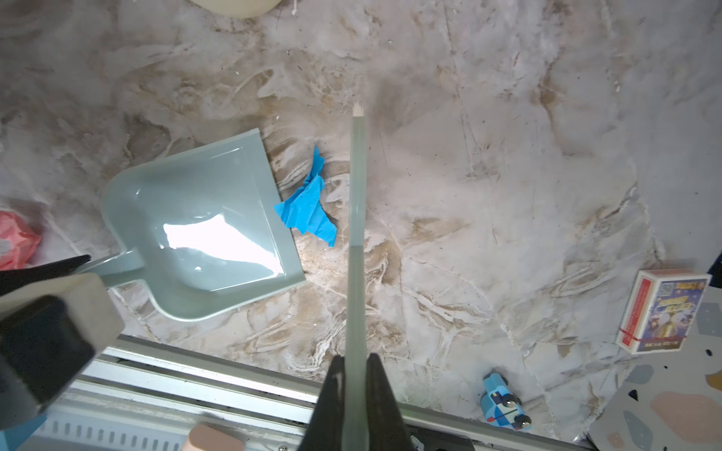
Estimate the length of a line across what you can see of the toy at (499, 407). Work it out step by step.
Physical size ~ 4.3 cm
Edge pixels: (484, 416), (517, 397)
Size in pixels = sqrt((517 - 484)**2 + (416 - 397)**2) = 38 px
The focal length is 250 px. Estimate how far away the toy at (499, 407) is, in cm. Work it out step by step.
Depth = focal length * physical size / size in pixels = 250 * 4.3 / 38 = 28.3 cm
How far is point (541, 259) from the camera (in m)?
0.26
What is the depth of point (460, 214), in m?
0.24
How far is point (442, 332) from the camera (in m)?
0.27
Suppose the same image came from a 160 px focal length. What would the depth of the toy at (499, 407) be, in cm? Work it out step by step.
Depth = focal length * physical size / size in pixels = 160 * 4.3 / 38 = 18.1 cm
